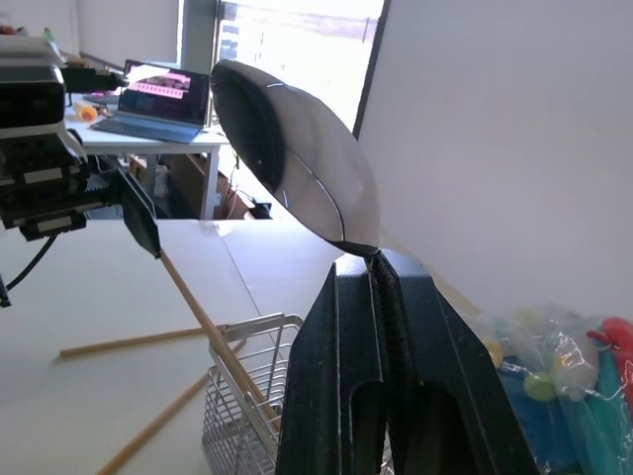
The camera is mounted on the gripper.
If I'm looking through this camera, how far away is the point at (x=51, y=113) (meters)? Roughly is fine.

I'd say 0.21 m.

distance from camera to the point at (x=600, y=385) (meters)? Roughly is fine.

0.37 m.

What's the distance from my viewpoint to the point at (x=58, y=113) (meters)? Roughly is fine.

Somewhere near 0.21 m.

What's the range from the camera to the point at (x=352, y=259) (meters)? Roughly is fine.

Roughly 0.10 m.

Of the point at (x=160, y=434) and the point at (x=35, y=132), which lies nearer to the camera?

The point at (x=35, y=132), I think.

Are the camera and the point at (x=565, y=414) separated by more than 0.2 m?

Yes

